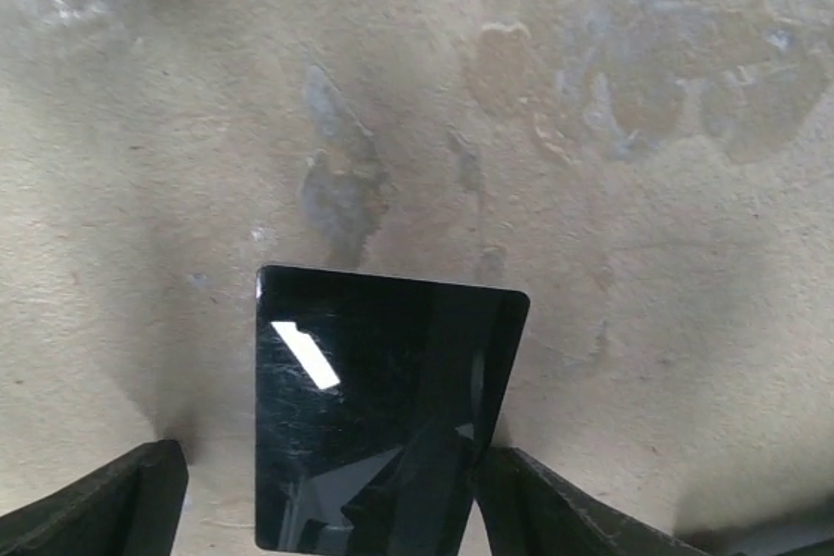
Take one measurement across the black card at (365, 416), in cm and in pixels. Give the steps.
Physical size: about 5.3 cm
Edge pixels: (256, 406), (492, 429)
Apparent size = sqrt((492 - 256)^2 + (429 - 406)^2) = 237 px
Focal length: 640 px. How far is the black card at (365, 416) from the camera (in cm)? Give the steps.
Distance = focal length * physical size / apparent size = 640 * 5.3 / 237 = 14.3 cm
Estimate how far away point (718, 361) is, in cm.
13.2
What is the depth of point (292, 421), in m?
0.145
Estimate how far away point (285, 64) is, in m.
0.103
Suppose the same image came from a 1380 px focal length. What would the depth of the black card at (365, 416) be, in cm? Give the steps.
Distance = focal length * physical size / apparent size = 1380 * 5.3 / 237 = 30.9 cm
